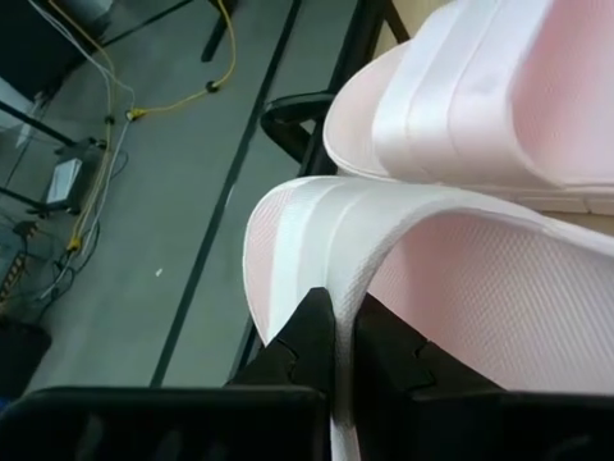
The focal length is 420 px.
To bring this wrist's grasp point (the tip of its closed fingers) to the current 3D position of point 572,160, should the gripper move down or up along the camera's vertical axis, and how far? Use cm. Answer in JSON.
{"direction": "up", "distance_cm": 4.9}

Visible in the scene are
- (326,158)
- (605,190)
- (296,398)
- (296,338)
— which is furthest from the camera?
(326,158)

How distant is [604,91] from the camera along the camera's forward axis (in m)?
0.179

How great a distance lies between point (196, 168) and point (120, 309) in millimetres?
760

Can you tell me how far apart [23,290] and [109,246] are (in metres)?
0.769

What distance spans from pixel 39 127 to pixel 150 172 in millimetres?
1168

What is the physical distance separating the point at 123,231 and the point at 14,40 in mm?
2470

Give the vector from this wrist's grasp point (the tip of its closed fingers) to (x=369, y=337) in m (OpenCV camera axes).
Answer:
(0.003, 0.000, -0.033)

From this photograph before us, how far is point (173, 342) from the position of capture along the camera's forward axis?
1.617 meters

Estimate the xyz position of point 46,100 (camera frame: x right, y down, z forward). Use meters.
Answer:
(-2.485, -1.239, 3.886)

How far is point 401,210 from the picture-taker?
96 millimetres

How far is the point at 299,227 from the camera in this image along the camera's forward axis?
12.9 cm

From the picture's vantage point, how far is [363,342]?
0.078 m

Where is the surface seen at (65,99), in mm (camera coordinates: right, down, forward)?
(-2193, -1192, 3707)

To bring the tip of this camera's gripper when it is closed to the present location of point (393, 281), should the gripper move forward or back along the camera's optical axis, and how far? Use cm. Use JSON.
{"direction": "forward", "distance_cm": 2.7}

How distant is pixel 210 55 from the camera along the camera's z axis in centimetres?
244.0

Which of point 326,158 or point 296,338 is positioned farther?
point 326,158

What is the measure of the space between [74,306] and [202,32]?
1.833 metres

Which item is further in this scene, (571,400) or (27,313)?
(27,313)

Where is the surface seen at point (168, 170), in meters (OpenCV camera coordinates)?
(-0.736, -0.315, 2.182)

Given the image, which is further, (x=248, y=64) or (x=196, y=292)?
(x=248, y=64)

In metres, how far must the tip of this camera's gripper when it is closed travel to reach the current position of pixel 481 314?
0.053

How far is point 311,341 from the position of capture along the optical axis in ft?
0.242

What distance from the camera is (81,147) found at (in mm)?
2789

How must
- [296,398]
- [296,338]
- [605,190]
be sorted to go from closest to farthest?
[296,398]
[296,338]
[605,190]

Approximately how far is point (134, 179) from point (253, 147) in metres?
0.917

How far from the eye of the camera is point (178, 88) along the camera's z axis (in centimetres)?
251.5
